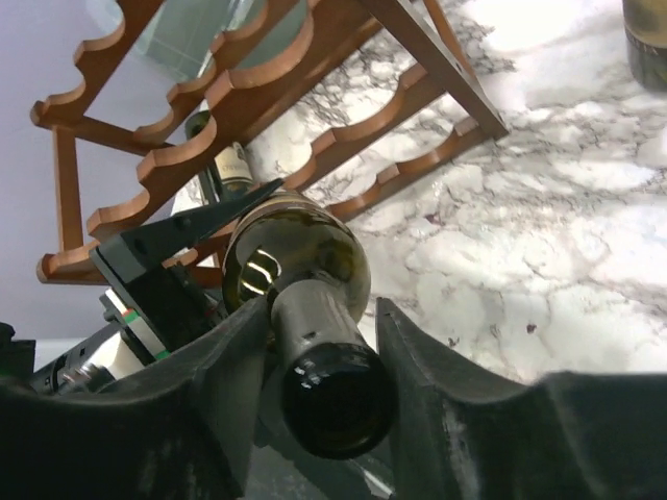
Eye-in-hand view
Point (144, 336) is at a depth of 18.6 cm.
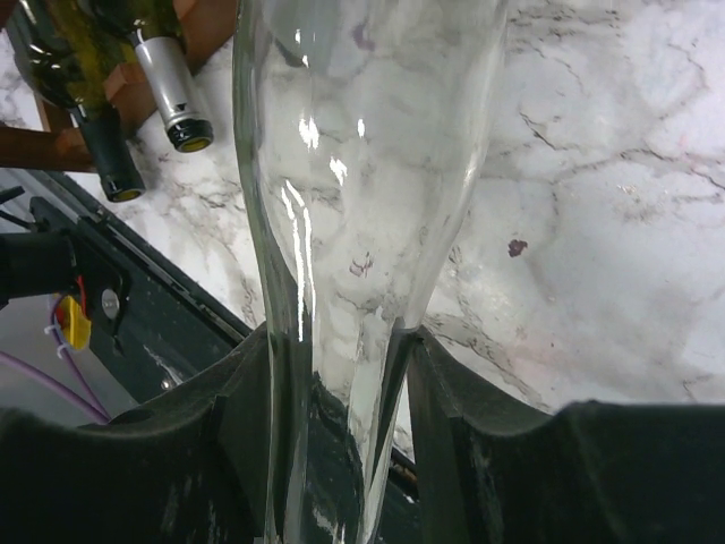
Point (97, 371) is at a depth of 46.1 cm.
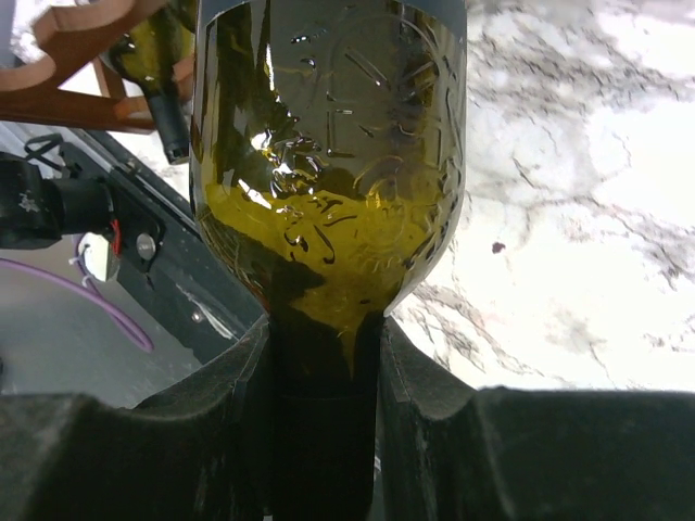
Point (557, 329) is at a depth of 29.5 cm.
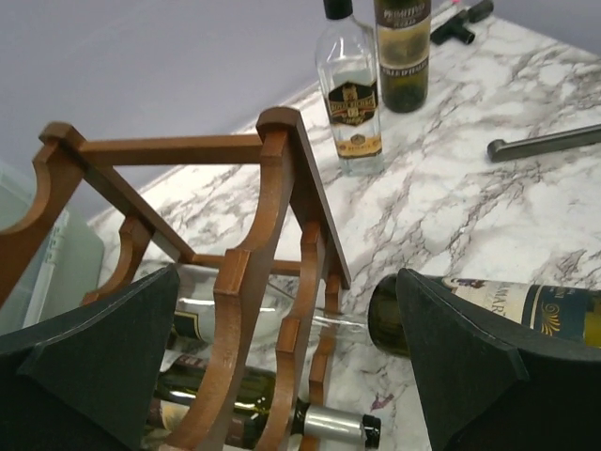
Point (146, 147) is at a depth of 29.7 cm.
